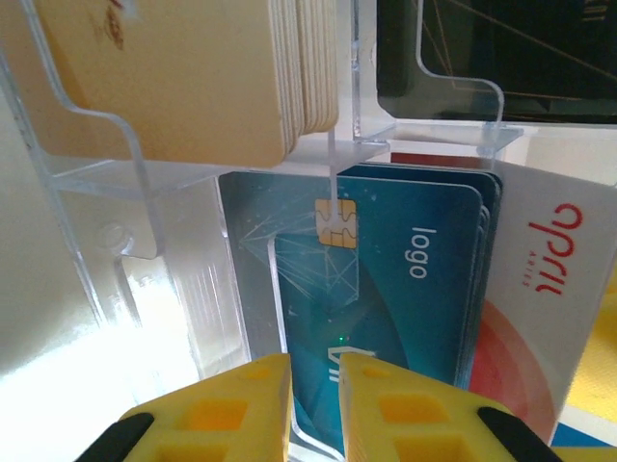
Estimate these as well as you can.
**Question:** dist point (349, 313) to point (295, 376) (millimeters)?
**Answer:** 38 millimeters.

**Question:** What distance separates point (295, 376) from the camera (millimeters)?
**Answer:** 126 millimeters.

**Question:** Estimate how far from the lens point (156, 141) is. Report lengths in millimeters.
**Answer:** 65 millimeters.

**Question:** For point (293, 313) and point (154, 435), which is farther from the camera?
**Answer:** Point (293, 313).

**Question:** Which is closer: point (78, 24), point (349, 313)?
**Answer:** Point (78, 24).

